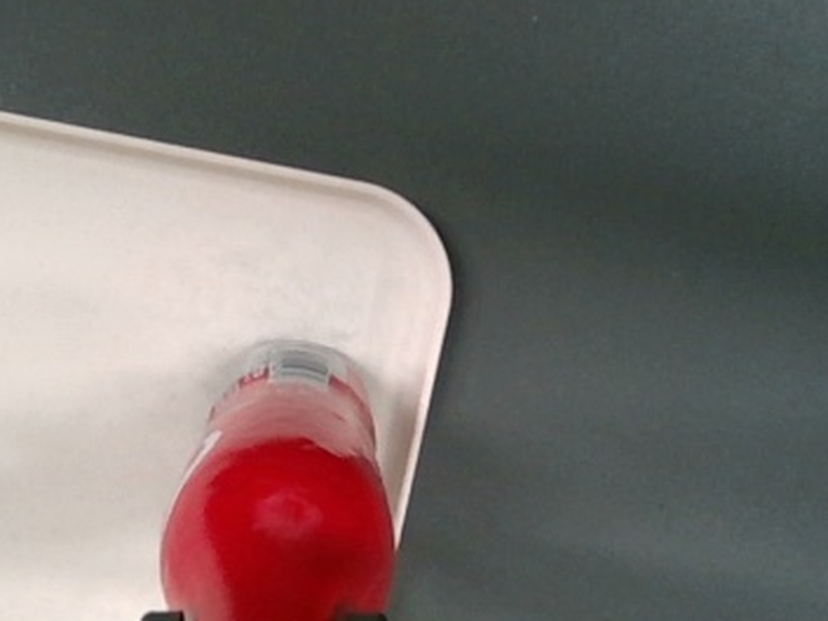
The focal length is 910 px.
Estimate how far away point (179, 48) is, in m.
0.29
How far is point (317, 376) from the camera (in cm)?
25.2
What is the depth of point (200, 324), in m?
0.30
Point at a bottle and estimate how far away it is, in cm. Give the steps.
Pixel: (280, 542)
Endpoints: (174, 608), (383, 608)
Apparent size = 383 − 174 = 209 px
Physical size ≈ 3.9 cm
Depth = focal length × physical size ÷ apparent size = 910 × 3.9 ÷ 209 = 17.0 cm
